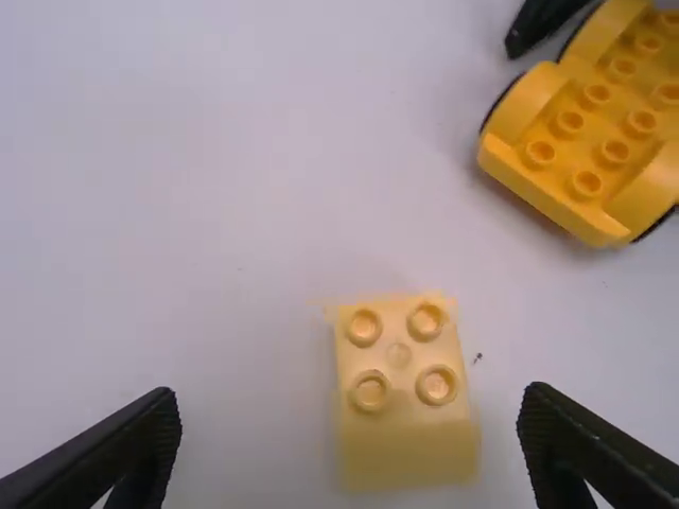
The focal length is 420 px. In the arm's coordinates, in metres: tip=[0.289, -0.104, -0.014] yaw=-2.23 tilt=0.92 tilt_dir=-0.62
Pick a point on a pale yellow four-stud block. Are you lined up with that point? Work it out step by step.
Pale yellow four-stud block: at (399, 382)
Spot straight below the gripper: (352, 411)
Error right in the picture ≈ 0.011 m
Error up in the picture ≈ 0.007 m
Picture right, in the arm's axes = (cos(yaw), sin(yaw)) = (cos(-2.23), sin(-2.23)) = (-0.612, -0.790)
Picture up, in the arm's axes = (-sin(yaw), cos(yaw)) = (0.790, -0.612)
Move = error right · picture right + error up · picture up = 0.011 · (-0.612, -0.790) + 0.007 · (0.790, -0.612) = (-0.001, -0.013) m
Target = tip + move = (0.289, -0.104) + (-0.001, -0.013) = (0.288, -0.117) m
Distance to move = √((-0.001)² + (-0.013)²) = 0.013 m
Lined up (within 0.02 m)? 0.013 < 0.02, so yes
